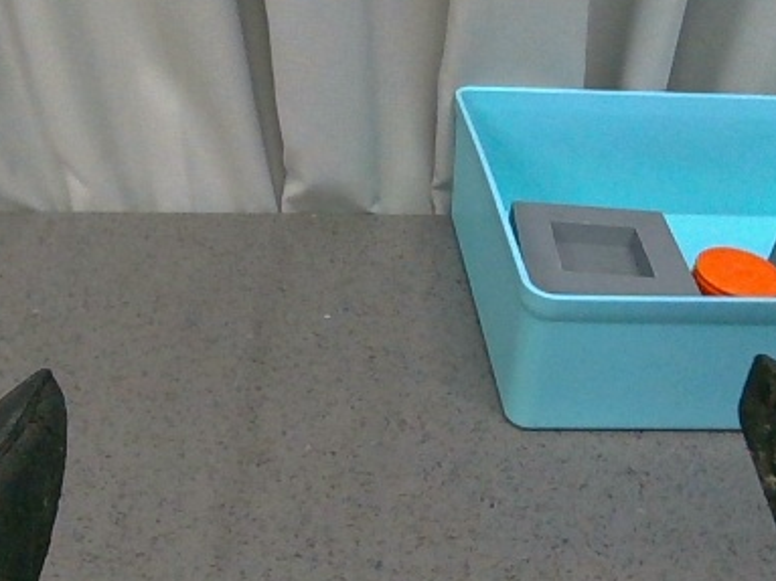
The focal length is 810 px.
(1) What's the horizontal offset of the blue box seen at (x=572, y=371) from the tool tip in this view?
Solution: Right 0.121 m
(2) Ignoring left-right and up-down, how far ahead of the fingers along the approach axis is the blue box seen at (x=572, y=371)?
Solution: ~0.245 m
